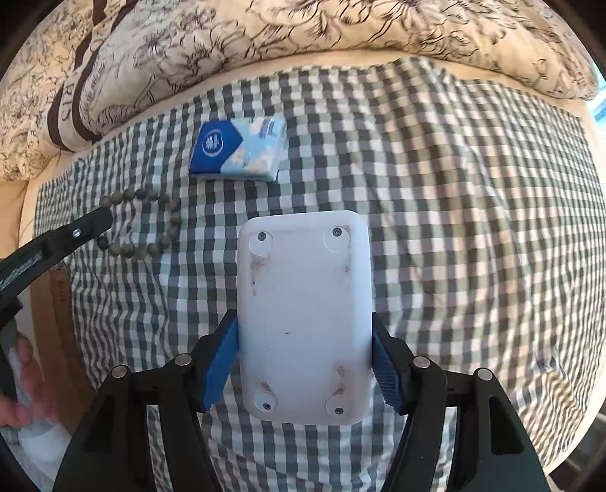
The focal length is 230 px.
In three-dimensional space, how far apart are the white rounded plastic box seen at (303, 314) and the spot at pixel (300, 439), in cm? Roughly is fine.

I'd say 14 cm.

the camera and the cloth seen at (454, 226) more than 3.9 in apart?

yes

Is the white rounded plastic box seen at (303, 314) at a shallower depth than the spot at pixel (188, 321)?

yes

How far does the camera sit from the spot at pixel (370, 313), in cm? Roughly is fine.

Roughly 10 cm from the viewpoint.

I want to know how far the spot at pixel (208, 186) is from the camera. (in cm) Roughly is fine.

The depth is 19 cm.

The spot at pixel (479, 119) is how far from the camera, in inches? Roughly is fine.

It's 5 in away.

